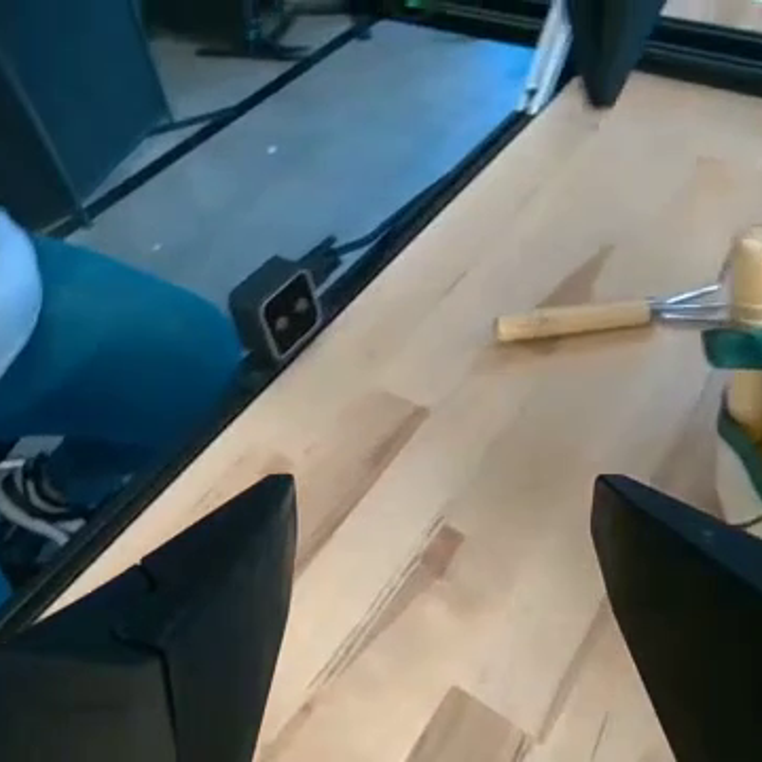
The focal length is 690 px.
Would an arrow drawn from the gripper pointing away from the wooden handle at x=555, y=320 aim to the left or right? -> Left.
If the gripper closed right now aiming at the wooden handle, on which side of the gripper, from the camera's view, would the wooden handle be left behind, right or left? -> Right.
